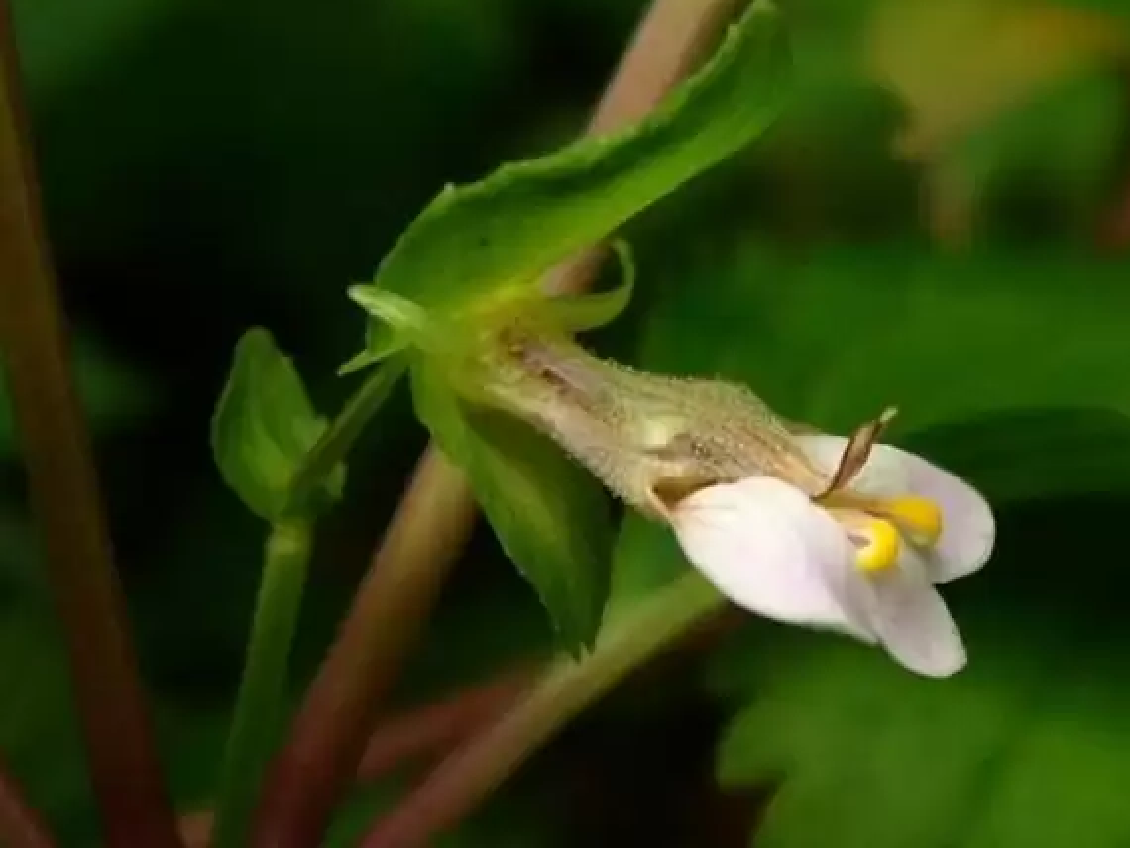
End to end, the small leaf @ x=585, y=183 spans about 0.6 inches.
